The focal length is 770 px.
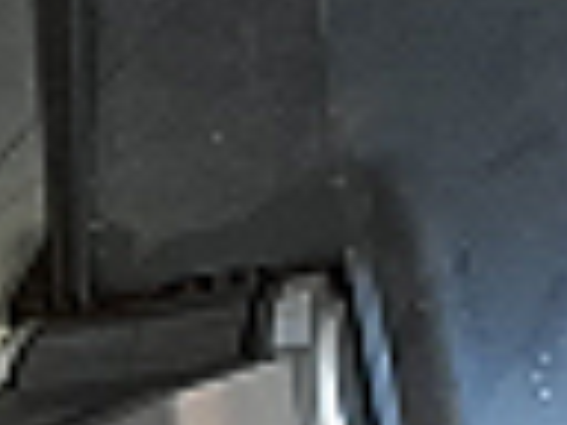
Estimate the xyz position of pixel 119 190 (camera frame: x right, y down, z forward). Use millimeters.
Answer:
(-106, -14, 495)

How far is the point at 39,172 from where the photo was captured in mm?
483

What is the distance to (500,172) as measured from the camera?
393mm

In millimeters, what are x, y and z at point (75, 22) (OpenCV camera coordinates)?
(-143, -131, 527)

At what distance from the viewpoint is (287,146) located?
461 mm

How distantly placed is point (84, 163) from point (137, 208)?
51mm

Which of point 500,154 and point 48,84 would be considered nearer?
point 500,154

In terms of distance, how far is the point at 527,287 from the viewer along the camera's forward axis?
382 millimetres

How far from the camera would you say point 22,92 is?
0.496m

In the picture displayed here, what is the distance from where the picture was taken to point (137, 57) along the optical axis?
1.681ft

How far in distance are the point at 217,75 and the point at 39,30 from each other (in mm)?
122

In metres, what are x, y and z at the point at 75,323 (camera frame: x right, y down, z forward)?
(-0.104, 0.056, 0.385)

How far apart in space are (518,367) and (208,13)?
28.9cm

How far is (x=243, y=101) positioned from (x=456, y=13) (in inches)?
5.46

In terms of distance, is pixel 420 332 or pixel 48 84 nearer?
pixel 420 332

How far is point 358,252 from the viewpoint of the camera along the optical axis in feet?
1.208

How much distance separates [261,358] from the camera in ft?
1.070

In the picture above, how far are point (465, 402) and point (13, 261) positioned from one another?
11.15 inches

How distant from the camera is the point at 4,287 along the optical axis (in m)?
0.480

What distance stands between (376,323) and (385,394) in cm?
3.4

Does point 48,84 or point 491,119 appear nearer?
point 491,119
